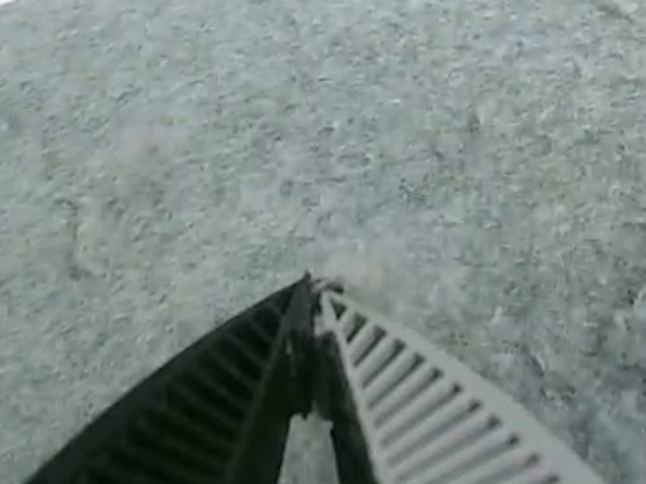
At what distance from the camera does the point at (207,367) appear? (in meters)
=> 0.114m
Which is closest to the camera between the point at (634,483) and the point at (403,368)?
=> The point at (403,368)
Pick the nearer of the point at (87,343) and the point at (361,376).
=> The point at (361,376)
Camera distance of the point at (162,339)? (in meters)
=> 0.260m
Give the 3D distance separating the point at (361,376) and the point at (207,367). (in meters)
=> 0.021m
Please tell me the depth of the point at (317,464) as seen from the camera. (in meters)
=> 0.218m
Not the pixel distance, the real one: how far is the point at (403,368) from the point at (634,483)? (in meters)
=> 0.106m
